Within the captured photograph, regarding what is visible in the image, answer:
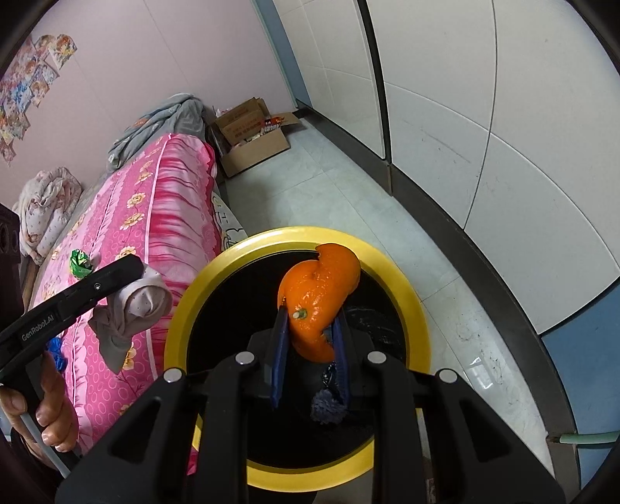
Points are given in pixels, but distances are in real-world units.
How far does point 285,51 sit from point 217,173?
87.8 cm

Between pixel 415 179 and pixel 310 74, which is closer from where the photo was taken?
pixel 415 179

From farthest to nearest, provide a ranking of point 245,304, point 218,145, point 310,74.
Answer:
point 218,145, point 310,74, point 245,304

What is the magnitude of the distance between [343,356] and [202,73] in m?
1.757

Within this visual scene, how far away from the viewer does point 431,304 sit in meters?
0.678

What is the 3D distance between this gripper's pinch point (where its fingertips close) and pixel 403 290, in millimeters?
105

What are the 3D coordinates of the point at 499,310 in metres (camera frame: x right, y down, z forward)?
(0.532, 0.166, 0.502)

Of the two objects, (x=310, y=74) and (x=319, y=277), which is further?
(x=310, y=74)

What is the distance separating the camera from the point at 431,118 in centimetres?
45.9

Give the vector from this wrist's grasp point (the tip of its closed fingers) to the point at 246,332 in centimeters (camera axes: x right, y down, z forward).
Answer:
(-10.0, 8.5, 20.6)

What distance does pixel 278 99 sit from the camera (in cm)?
146.0

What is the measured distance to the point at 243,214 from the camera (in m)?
1.156

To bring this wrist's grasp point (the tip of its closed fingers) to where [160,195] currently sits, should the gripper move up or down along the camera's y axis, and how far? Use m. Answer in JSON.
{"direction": "up", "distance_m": 0.151}

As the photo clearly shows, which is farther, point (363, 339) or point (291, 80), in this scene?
point (291, 80)

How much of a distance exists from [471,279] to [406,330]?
59.7 cm

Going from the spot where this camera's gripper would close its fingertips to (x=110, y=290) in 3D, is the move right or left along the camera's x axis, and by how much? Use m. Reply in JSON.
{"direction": "left", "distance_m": 0.133}

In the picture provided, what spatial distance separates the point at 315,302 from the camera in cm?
10.6

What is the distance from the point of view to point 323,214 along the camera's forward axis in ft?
3.332

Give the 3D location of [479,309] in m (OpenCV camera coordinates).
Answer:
(0.533, 0.185, 0.604)

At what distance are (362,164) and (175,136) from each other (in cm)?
82.9

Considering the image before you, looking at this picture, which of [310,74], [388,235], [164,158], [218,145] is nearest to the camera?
[164,158]

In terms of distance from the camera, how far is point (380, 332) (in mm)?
235

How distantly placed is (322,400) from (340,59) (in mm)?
979

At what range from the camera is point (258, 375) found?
73 millimetres

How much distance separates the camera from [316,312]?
0.105 metres

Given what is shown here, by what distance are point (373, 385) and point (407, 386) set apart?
0.012 meters

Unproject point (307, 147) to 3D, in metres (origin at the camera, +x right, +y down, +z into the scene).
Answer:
(-0.026, -0.641, 1.362)
